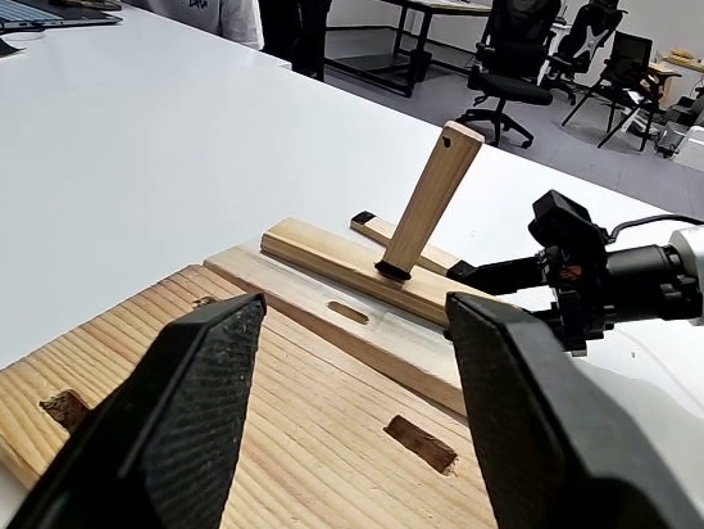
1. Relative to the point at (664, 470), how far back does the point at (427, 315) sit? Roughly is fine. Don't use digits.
Two hundred forty-one millimetres
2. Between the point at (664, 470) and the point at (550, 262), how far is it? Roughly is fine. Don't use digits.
Two hundred forty-five millimetres
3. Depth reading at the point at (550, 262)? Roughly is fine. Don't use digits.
Two hundred seventy-one millimetres
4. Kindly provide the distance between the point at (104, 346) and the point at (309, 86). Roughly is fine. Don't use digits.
Six hundred thirty-nine millimetres
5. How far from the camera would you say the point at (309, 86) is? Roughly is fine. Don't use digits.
Seven hundred eighteen millimetres
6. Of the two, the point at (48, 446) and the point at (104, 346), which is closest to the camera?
The point at (48, 446)
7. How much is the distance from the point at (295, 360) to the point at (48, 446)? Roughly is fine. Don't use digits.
One hundred eighteen millimetres
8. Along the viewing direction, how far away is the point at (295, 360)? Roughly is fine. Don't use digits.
Two hundred twenty-six millimetres
